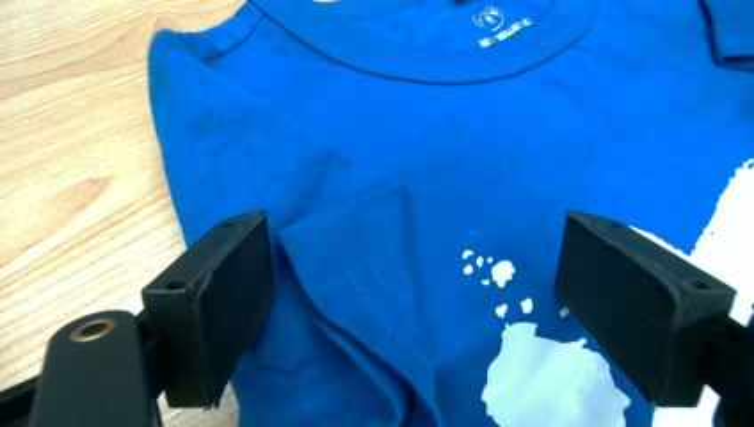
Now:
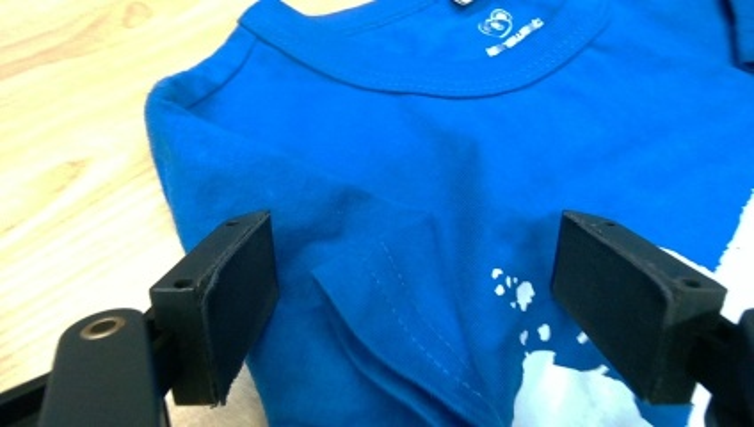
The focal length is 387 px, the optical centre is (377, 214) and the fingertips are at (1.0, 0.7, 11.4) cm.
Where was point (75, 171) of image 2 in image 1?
[97, 189]
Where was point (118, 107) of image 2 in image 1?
[142, 124]
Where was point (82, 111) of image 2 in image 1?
[106, 126]
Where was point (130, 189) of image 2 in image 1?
[151, 212]
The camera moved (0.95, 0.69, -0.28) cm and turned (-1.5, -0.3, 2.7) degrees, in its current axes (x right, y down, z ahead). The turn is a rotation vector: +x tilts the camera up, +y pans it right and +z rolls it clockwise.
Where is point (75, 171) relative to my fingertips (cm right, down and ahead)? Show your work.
Match in image 1: (97, 189)
Lens distortion: small
Corrected for the turn = (97, 189) rotated by (1.5, 0.3, -2.7) degrees = (99, 192)
Disparity in x = 99 - 75 = 24 px
Pixels from centre = 99 - 377 = -278 px
Depth = (focal length × move right - pixels from centre × move ahead) / disparity = (387 × 0.95 - (-278) × (-0.28)) / 24 = (367.65 - 77.84) / 24 = 289.81 / 24 = 12.1 cm
Right of the camera = (x - centre x) × depth / focal length = (75 - 377) × 12.1 / 387 = -9.4 cm
Down from the camera = (y - centre y) × depth / focal length = (171 - 214) × 12.1 / 387 = -1.3 cm
From the fingertips = (right, down, depth) - fingertips = (-9.4, -1.3, 12.1) - (1.0, 0.7, 11.4) = (-10.4, -2.0, 0.7) cm
Would the fingertips close on that exact spot? no
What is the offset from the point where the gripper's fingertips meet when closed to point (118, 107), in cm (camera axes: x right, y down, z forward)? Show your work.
Match in image 1: (142, 124)
Lens distortion: small, but there's too little parallax to triangulate reliably
Estimated depth ≈ 13.2 cm
Right of the camera = (x - centre x) × depth / focal length = (118 - 377) × 13.2 / 387 = -8.8 cm
Down from the camera = (y - centre y) × depth / focal length = (107 - 214) × 13.2 / 387 = -3.6 cm
From the fingertips = (right, down, depth) - fingertips = (-8.8, -3.6, 13.2) - (1.0, 0.7, 11.4) = (-9.8, -4.3, 1.8) cm
Would the fingertips close on that exact spot? no
